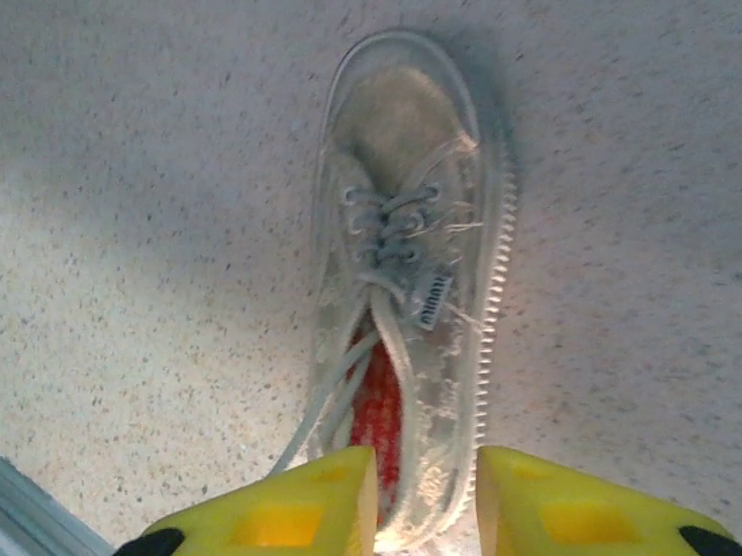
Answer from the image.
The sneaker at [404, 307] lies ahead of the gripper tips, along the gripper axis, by 12.1 centimeters.
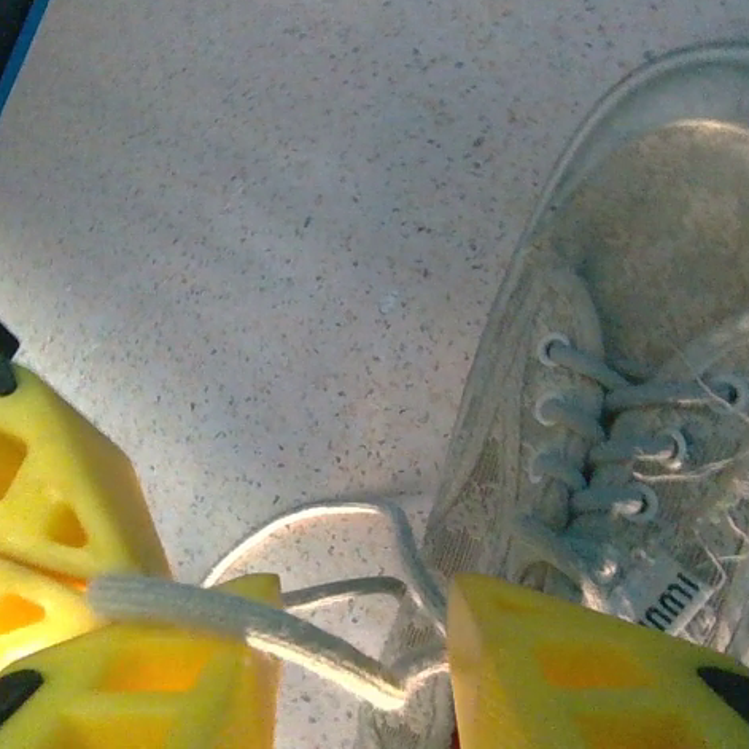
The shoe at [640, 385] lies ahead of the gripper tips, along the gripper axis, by 5.8 centimeters.
